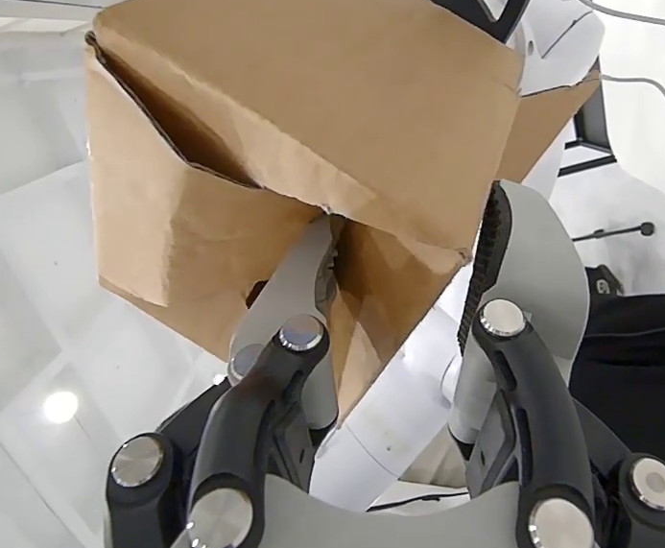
**Question:** Between point [132, 75] and point [184, 449], which is further from where the shot was taken?
**Answer:** point [132, 75]

**Question:** How far are point [184, 449] and point [132, 75] from each other?
**Answer:** 8.7cm

**Question:** How far is point [532, 206] from me, looking through this camera?
**Answer:** 11.5cm

**Question:** Looking at this photo, what's the depth of point [442, 222]?
**Answer:** 10.0cm

**Question:** Point [231, 109] is how far from the camera?
**Answer:** 10.9cm

**Question:** Which is further into the scene, point [414, 310] or point [540, 410]?
**Answer:** point [414, 310]

**Question:** What's the straight distance from point [231, 109] over to point [414, 310]?
**Answer:** 6.5cm

